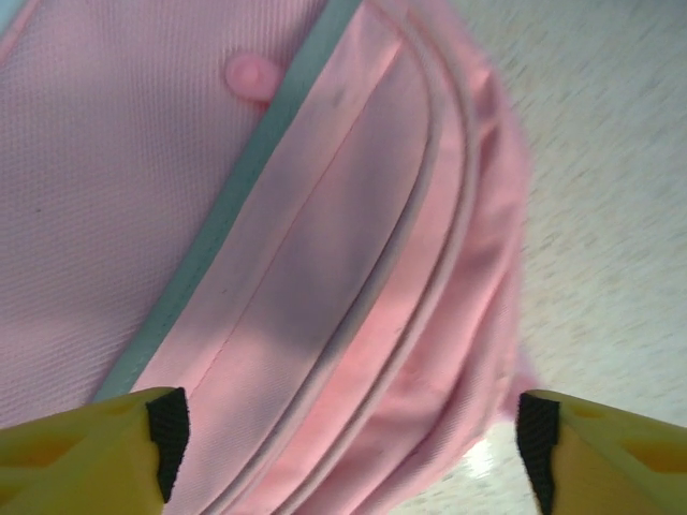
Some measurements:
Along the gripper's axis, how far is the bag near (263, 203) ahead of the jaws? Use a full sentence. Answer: For the fingertips to be even with the bag near (263, 203), the arm must advance 2.7 in.
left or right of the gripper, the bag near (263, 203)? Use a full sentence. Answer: With the gripper as reference, the bag near (263, 203) sits to the left.
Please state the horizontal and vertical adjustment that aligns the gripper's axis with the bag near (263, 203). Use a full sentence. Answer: In the gripper frame, pointing the fingers straight at the bag near (263, 203) calls for a shift of 1.2 in left and 1.0 in up.
